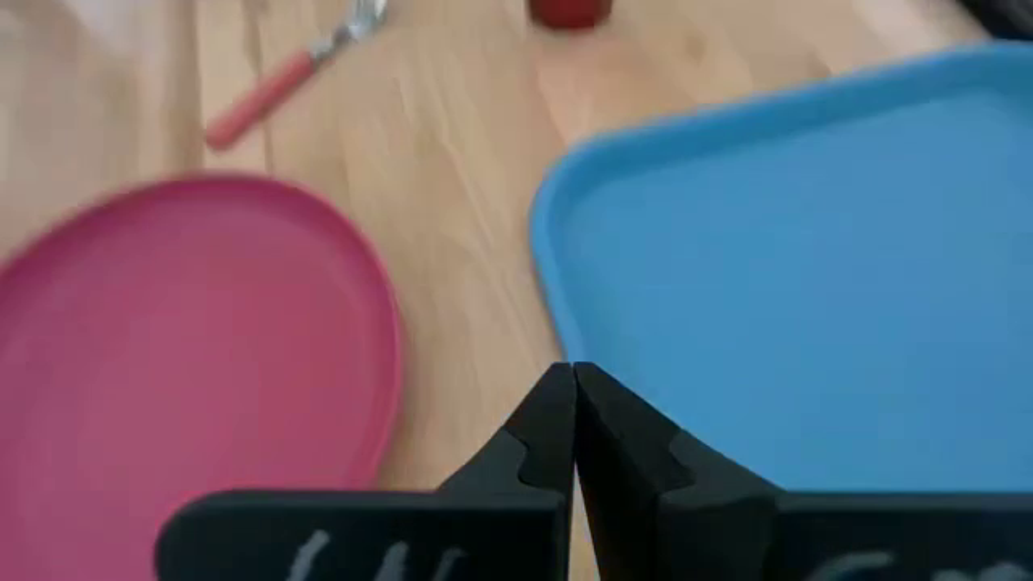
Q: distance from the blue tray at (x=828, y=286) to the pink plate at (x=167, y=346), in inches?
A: approx. 14.3 inches
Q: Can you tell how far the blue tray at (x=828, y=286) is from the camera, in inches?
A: approx. 11.0 inches
